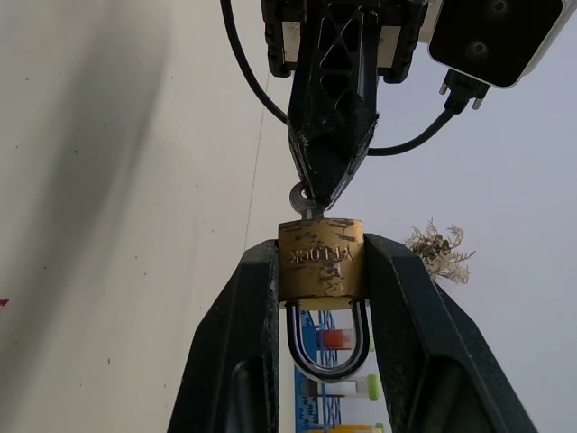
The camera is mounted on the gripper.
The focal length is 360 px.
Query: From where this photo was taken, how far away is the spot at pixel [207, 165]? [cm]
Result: 34.0
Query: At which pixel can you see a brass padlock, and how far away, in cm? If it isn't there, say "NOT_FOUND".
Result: [319, 261], 9.2 cm
